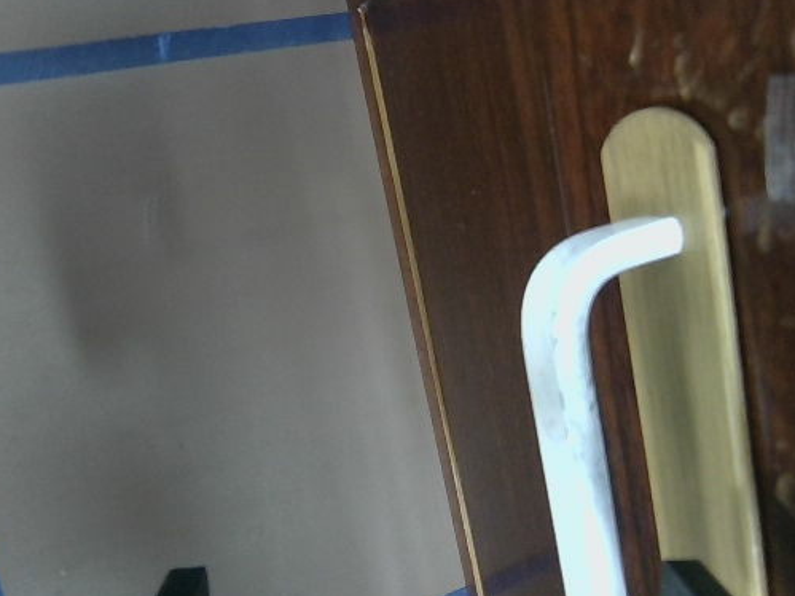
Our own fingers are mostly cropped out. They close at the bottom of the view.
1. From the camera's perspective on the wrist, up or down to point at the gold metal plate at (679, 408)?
up
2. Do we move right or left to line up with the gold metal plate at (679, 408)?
right
